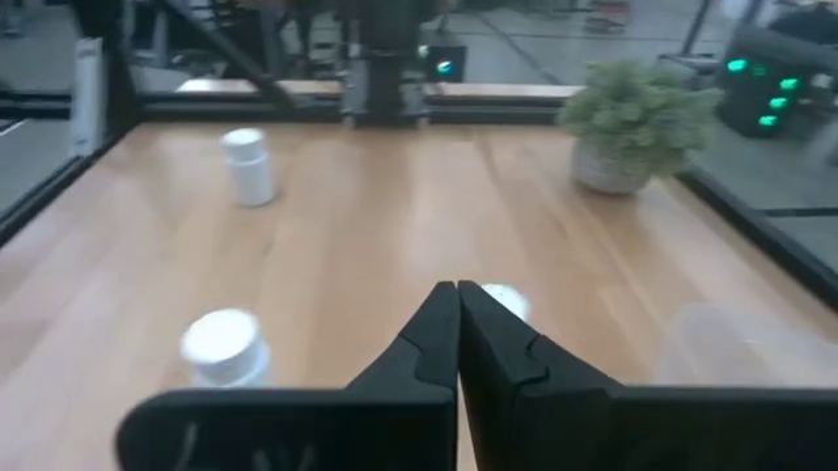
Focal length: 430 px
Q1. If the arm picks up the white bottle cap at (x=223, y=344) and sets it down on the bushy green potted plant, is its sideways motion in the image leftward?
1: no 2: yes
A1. 1

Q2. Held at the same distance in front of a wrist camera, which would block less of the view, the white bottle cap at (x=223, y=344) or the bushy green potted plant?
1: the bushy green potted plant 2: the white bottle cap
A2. 2

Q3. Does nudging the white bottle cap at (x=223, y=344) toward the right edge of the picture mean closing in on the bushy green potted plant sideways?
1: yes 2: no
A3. 1

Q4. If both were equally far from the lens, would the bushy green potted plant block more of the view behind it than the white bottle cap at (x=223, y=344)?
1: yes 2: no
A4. 1

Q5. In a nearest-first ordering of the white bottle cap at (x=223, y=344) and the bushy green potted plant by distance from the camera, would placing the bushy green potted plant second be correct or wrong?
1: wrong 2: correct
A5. 2

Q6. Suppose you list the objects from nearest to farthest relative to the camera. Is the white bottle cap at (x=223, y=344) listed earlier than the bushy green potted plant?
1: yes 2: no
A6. 1

